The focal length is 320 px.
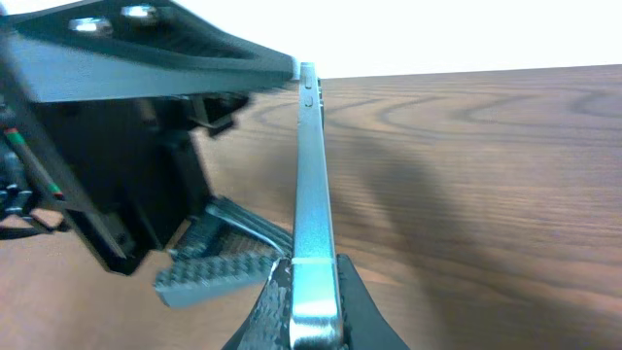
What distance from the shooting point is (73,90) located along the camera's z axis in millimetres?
91

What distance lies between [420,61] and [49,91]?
1.574 feet

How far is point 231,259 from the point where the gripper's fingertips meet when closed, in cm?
8.2

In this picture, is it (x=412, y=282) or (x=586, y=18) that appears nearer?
(x=412, y=282)

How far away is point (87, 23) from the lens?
0.343ft

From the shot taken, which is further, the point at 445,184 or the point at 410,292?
the point at 445,184

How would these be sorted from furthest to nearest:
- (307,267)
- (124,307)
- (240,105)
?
(124,307) → (240,105) → (307,267)

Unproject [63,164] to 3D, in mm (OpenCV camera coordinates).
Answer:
(-86, -3, 110)

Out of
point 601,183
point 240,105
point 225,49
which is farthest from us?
point 601,183

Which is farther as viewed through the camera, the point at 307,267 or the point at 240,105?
the point at 240,105

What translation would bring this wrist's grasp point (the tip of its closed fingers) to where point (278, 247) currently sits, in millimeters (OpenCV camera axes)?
(-16, 4, 73)

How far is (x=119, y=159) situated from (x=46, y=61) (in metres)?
0.06

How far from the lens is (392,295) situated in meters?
0.29

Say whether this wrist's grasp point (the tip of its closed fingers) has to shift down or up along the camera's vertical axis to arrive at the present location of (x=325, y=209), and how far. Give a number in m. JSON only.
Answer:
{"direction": "up", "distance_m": 0.025}

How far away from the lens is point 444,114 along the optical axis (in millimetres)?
427

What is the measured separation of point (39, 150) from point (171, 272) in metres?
0.08

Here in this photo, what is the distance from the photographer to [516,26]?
1.336ft

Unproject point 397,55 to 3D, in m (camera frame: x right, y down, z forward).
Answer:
(0.135, -0.179, 0.478)

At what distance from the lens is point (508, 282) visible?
0.906 ft

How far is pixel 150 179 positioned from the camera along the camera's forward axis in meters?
0.16

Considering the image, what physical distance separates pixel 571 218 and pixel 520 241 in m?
0.06

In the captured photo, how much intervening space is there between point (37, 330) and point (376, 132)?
483 millimetres

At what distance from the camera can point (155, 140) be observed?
160mm

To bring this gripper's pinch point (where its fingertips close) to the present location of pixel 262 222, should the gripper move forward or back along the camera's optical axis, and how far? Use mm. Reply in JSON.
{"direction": "forward", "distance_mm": 87}

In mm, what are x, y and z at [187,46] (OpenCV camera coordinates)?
(-44, -46, 113)

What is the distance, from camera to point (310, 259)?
0.08 m

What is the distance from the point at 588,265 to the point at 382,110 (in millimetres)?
292
